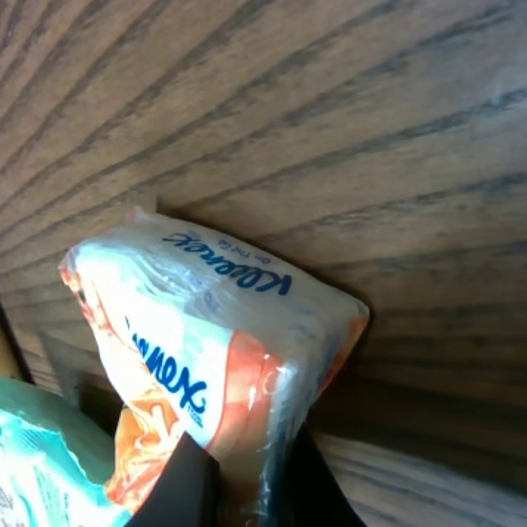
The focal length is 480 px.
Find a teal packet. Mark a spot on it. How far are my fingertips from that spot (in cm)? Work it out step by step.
Where the fingertips would meet: at (256, 438), depth ≈ 9.5 cm
Teal packet: at (58, 448), depth ≈ 14.3 cm
Forward = object depth − fingertip depth = 14.3 − 9.5 = 4.8 cm
Right of the fingertips ≈ -6.0 cm
Down from the fingertips ≈ 2.1 cm
Total distance = √(forward² + right² + down²) = √(4.8² + (-6.0)² + 2.1²) = 8.0 cm
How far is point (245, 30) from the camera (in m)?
0.073
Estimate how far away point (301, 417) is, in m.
0.069
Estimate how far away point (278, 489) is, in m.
0.070
